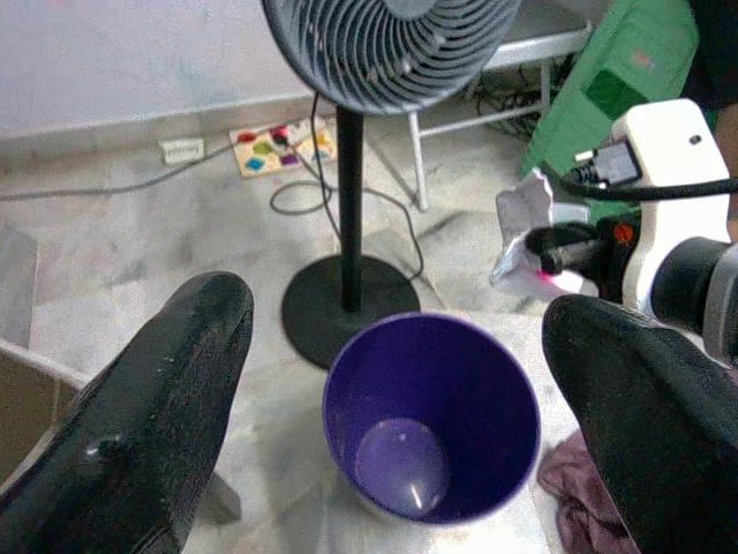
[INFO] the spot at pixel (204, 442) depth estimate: 77 millimeters.
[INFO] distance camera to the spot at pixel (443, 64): 494 millimeters.
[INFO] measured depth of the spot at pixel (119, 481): 55 millimeters.
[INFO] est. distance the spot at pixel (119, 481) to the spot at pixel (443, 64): 516 millimeters.
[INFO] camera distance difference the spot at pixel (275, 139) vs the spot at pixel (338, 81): 842 millimeters.
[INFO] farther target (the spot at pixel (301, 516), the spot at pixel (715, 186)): The spot at pixel (301, 516).
